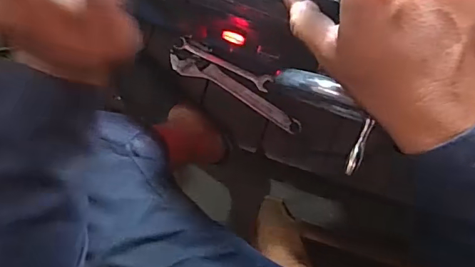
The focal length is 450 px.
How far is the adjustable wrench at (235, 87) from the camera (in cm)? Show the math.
Edge pixels: (170, 55), (300, 125)
Physical size across the view ≈ 28.8 cm
Apparent size = √((300 - 170)² + (125 - 55)²) = 148 px
Distance = focal length × physical size / apparent size = 450 × 28.8 / 148 = 87.6 cm
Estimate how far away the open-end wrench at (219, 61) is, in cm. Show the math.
Edge pixels: (173, 46), (267, 90)
Physical size across the view ≈ 20.0 cm
Apparent size = √((267 - 173)² + (90 - 46)²) = 104 px
Distance = focal length × physical size / apparent size = 450 × 20.0 / 104 = 86.5 cm
